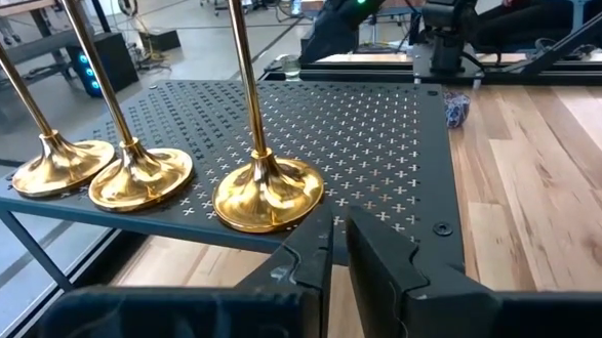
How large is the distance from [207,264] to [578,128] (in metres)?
0.532

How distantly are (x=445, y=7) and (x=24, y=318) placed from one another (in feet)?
2.249

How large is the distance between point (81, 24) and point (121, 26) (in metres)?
5.166

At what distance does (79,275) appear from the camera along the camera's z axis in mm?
309

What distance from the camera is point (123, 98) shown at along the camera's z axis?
3.138 metres

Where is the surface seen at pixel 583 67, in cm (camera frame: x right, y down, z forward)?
(52.0, -18.8, 59.4)

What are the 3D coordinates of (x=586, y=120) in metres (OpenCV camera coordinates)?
(0.424, -0.072, 0.479)

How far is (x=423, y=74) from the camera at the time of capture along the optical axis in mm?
632

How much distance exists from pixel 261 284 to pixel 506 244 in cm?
33.1

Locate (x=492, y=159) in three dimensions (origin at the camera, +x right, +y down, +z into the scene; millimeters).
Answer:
(251, -13, 426)

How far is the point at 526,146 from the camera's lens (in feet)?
1.442

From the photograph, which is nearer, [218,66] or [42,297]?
[42,297]

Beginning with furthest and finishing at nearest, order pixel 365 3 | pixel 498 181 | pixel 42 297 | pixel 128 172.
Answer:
pixel 365 3 → pixel 498 181 → pixel 42 297 → pixel 128 172

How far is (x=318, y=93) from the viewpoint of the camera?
1.035 feet

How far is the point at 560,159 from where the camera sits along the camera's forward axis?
0.411 m

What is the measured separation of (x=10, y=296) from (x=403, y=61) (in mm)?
732

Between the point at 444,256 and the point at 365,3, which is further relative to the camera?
the point at 365,3

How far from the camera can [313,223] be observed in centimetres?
9.0

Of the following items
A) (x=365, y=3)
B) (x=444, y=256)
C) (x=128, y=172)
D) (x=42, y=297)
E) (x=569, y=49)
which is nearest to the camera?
(x=444, y=256)

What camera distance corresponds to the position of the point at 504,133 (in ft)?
1.546

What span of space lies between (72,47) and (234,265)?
360.0 centimetres

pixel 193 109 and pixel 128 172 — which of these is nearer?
pixel 128 172

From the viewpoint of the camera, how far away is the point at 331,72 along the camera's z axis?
69.3 centimetres
